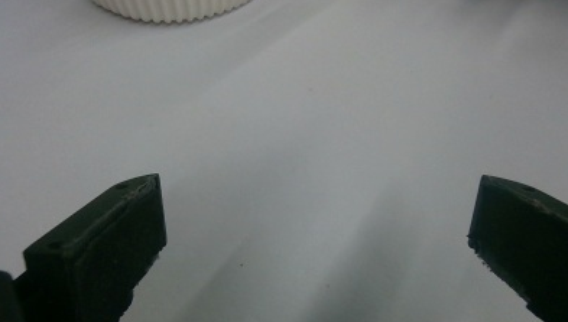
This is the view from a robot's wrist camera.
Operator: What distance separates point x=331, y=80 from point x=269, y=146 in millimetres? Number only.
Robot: 68
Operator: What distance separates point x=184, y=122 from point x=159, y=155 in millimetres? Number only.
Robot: 24
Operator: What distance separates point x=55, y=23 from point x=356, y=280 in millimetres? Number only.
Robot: 240
